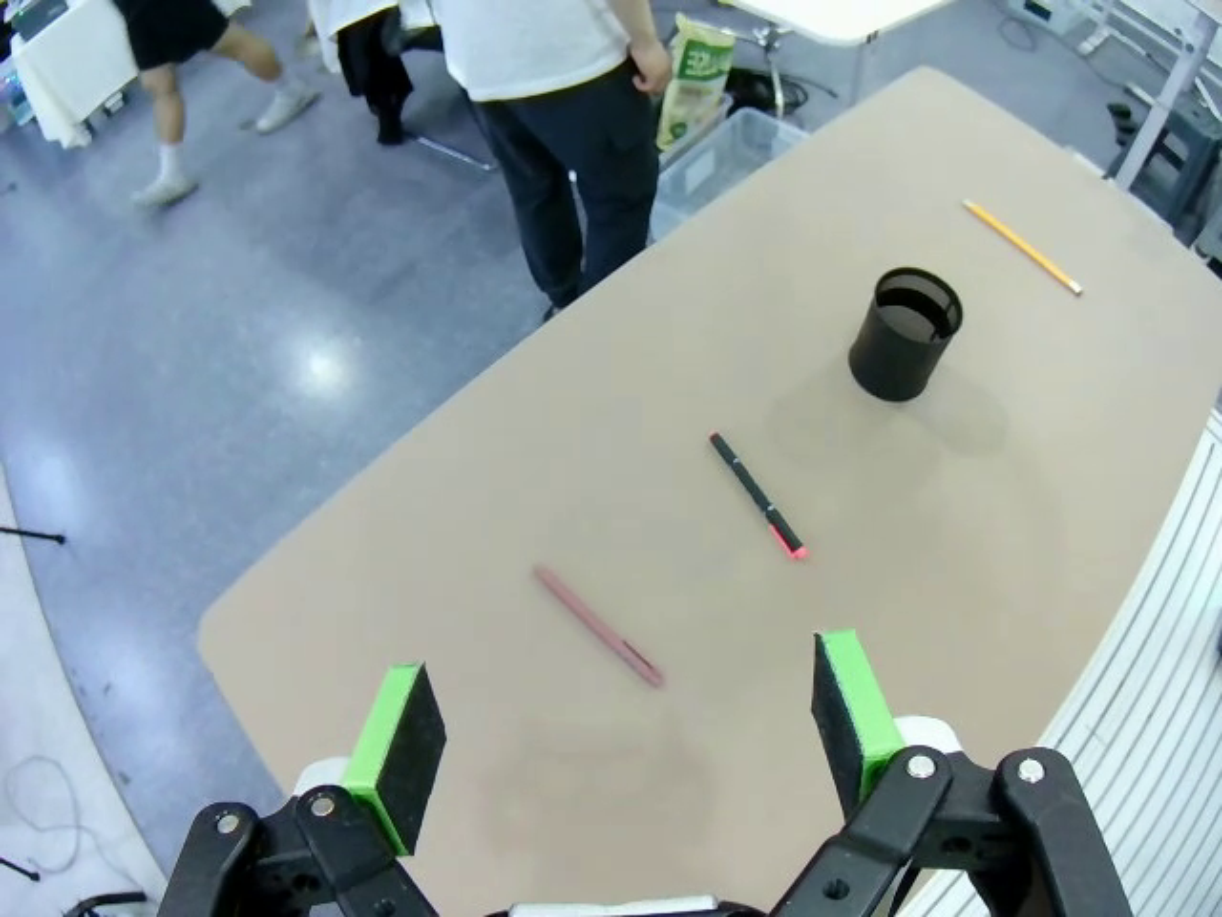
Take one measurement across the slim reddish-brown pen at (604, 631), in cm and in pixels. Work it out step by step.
Real size ≈ 14.4 cm
Endpoints: (534, 566), (662, 685)
Apparent size = √((662 - 534)² + (685 - 566)²) = 175 px
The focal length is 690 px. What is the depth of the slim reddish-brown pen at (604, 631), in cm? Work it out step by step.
Distance from the camera = focal length × real size / apparent size = 690 × 14.4 / 175 = 56.8 cm
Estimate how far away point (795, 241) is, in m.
0.708
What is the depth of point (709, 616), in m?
0.553
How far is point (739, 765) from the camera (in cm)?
50.2
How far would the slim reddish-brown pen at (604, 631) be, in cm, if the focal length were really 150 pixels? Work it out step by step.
Distance from the camera = focal length × real size / apparent size = 150 × 14.4 / 175 = 12.3 cm
